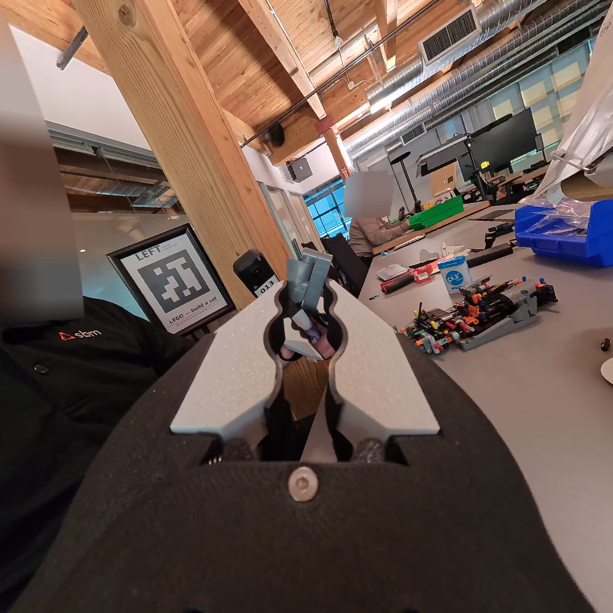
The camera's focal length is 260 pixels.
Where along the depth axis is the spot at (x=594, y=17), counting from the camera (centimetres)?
430.1 centimetres
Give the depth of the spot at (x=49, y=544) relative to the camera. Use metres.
0.191 metres
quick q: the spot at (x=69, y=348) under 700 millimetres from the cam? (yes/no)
yes
